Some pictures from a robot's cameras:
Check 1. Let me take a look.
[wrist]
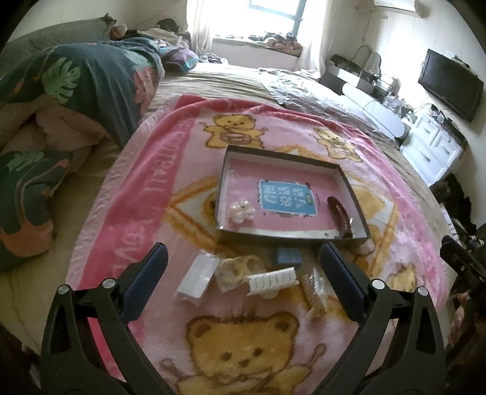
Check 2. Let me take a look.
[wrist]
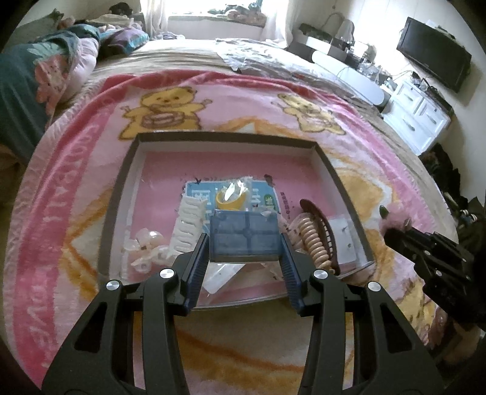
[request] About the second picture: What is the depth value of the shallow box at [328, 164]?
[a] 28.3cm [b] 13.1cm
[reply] [a] 28.3cm
